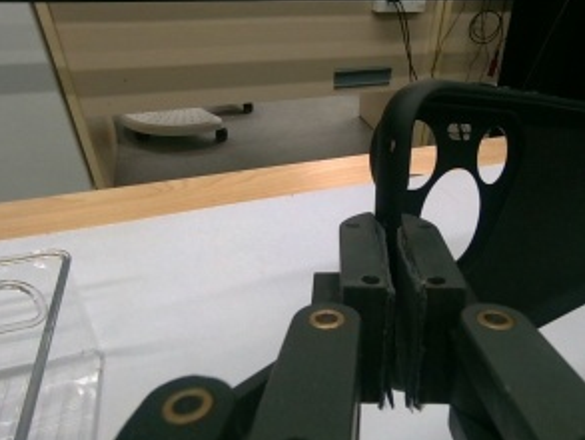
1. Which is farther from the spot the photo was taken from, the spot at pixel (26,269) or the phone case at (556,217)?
the spot at pixel (26,269)
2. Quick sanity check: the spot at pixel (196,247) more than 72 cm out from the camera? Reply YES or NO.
NO
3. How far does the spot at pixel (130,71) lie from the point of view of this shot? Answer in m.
1.308 m
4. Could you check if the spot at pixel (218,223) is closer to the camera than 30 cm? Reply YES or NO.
NO
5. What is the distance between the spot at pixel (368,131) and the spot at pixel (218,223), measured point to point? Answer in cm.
175.2 cm
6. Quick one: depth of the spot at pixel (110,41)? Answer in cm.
125.4 cm
